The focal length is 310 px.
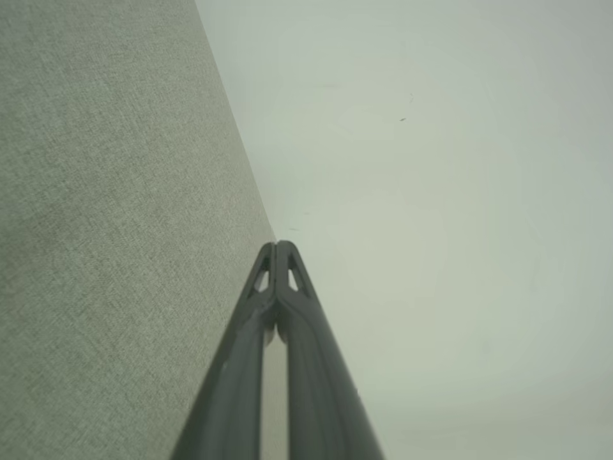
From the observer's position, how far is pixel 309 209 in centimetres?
63.9

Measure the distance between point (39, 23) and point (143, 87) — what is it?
7.7 cm

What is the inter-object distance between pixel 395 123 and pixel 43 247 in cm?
54.0

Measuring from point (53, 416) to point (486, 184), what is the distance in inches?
26.77

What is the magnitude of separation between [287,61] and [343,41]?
0.092m

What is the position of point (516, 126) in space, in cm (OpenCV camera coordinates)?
(35.6, -17.6, 55.4)

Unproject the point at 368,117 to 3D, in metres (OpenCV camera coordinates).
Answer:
(0.107, -0.194, 0.546)

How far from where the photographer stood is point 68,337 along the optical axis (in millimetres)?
136

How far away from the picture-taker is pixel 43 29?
0.141 meters

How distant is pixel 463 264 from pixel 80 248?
72.3cm

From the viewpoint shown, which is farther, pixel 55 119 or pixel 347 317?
pixel 347 317

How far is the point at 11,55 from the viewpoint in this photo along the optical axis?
12.4 centimetres

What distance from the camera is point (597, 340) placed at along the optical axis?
76.1cm

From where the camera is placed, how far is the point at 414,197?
625mm

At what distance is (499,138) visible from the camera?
56.6 centimetres

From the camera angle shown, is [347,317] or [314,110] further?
[347,317]

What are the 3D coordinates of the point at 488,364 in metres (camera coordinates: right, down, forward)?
(0.489, 0.363, 0.889)

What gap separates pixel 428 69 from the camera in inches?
20.13

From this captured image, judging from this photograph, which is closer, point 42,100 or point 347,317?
point 42,100

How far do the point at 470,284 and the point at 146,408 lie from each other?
0.728 metres

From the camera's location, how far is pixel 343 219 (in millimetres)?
651

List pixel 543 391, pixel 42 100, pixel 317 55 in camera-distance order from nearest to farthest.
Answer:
pixel 42 100 < pixel 317 55 < pixel 543 391

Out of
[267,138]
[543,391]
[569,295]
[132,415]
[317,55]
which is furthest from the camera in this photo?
[543,391]
